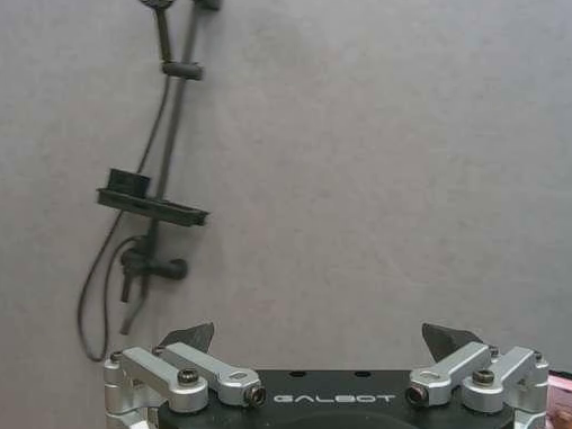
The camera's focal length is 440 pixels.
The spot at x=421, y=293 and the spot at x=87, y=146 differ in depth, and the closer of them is the spot at x=421, y=293.
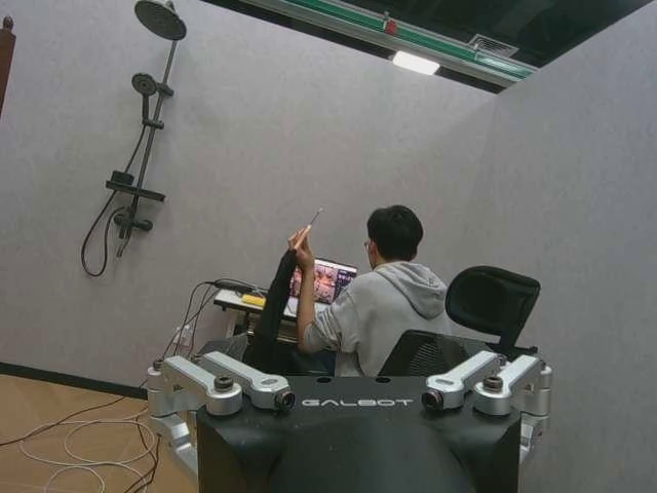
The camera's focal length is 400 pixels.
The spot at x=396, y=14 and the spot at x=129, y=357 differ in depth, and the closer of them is the spot at x=129, y=357.
